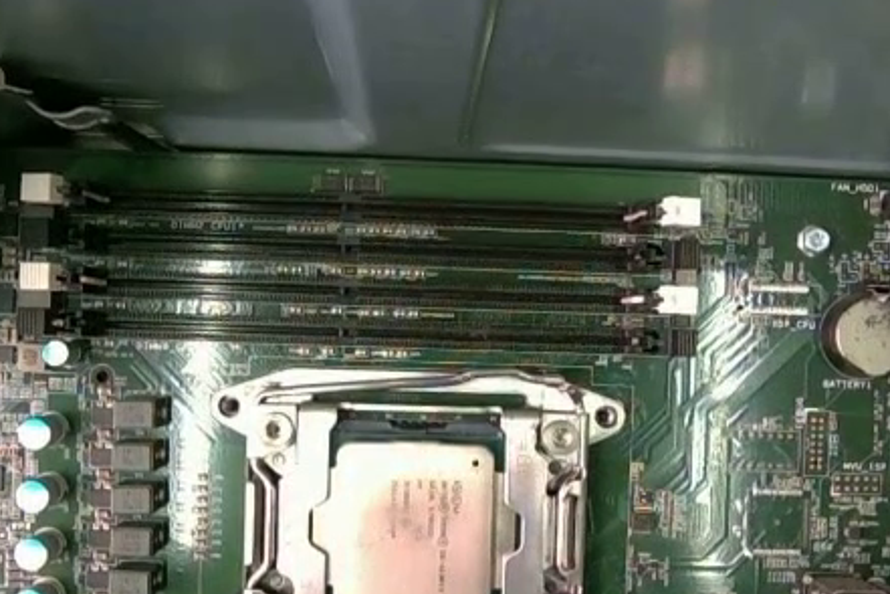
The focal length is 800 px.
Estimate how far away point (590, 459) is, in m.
0.202
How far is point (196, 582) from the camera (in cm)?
19.9
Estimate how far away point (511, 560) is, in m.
0.194
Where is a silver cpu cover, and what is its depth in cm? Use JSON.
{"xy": [416, 496], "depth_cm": 19.2}
